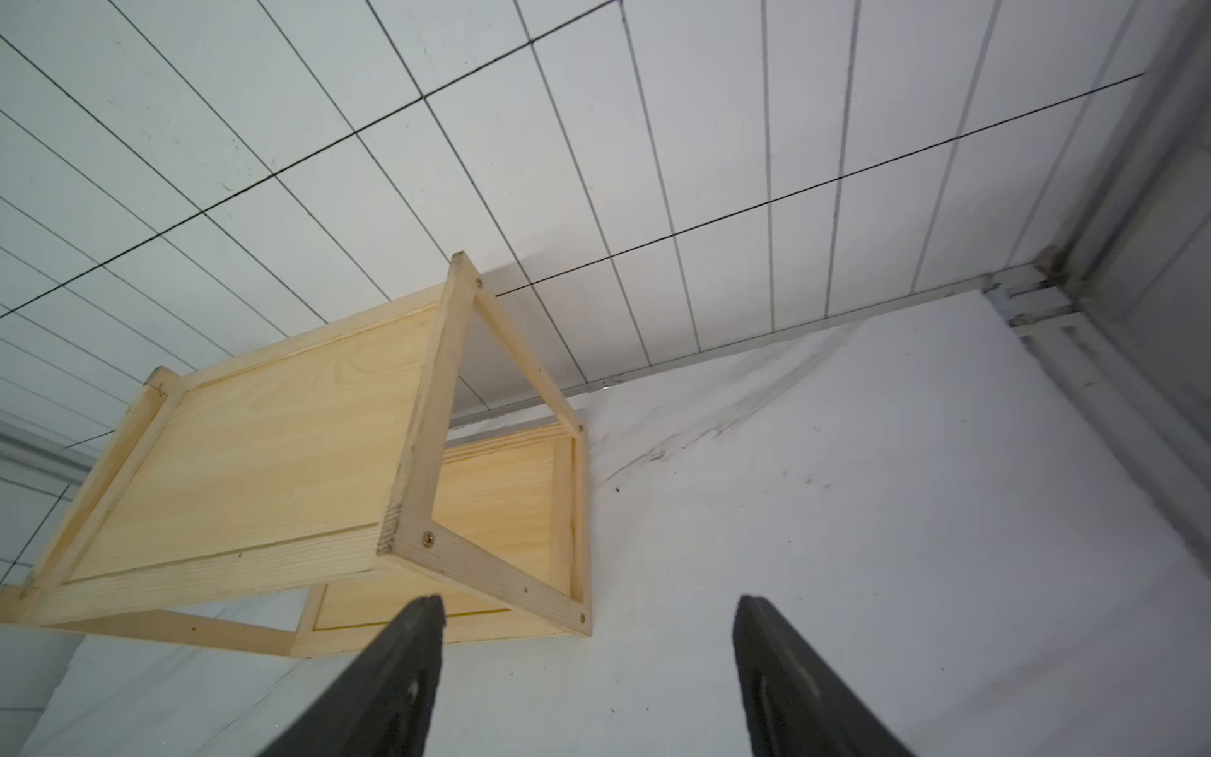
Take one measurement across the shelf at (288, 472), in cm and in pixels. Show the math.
Real span ≈ 28.9 cm
Edges: (279, 342), (303, 657)
Span in the image = sqrt((303 - 279)^2 + (657 - 342)^2) = 316 px
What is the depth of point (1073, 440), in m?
0.300
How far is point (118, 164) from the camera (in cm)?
31.3
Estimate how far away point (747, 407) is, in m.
0.402
